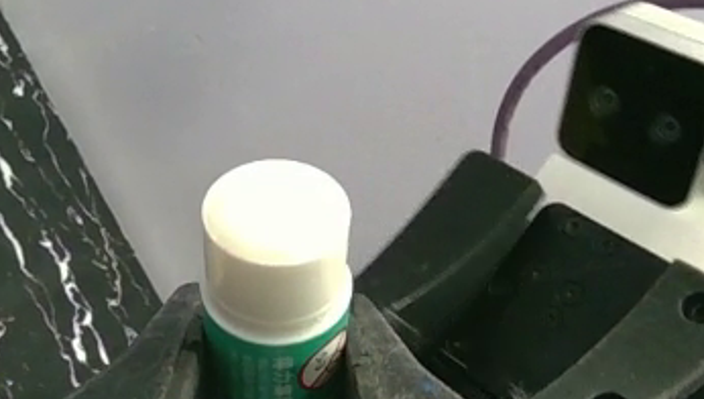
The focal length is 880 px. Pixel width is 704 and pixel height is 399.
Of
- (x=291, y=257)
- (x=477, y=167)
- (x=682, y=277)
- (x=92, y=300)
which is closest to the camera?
(x=291, y=257)

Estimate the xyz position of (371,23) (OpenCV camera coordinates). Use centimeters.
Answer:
(1.5, -15.2, 76.3)

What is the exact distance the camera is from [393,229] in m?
0.80

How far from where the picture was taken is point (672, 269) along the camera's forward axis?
7.93 inches

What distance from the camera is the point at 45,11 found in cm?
84.5

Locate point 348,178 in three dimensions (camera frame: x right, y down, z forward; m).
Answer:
(-0.004, -0.020, 0.800)

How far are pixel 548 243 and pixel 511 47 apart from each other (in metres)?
0.53

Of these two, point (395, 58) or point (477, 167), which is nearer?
point (477, 167)

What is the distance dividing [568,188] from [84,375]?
55.0cm

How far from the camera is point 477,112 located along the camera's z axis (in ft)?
2.47

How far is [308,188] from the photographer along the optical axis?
11.1 cm

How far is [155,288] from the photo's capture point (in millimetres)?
852

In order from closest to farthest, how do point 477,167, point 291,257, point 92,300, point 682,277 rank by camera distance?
point 291,257, point 682,277, point 477,167, point 92,300

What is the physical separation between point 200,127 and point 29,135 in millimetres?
156

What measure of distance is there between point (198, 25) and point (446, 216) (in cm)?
63.2

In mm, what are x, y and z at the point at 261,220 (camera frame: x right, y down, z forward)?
(-11, 3, 107)

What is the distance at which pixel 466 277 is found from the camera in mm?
211

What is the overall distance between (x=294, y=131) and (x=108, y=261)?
208mm

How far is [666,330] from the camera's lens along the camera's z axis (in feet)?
0.63

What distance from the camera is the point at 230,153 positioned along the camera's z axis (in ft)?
2.71

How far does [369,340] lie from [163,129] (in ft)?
2.46

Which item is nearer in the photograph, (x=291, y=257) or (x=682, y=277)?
(x=291, y=257)
